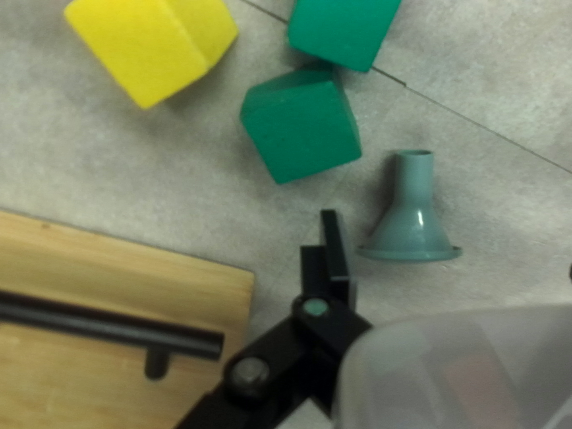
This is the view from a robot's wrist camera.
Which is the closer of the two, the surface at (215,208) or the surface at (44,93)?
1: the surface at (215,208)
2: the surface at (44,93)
2
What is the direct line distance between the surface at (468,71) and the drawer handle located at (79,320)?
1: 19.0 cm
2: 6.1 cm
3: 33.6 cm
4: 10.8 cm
1
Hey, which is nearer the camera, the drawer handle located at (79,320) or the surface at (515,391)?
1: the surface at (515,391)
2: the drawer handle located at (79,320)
1
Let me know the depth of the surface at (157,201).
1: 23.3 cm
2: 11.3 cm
1
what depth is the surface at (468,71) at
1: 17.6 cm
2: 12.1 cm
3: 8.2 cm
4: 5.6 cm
1
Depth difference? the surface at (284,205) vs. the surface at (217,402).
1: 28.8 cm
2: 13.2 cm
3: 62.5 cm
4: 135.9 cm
2
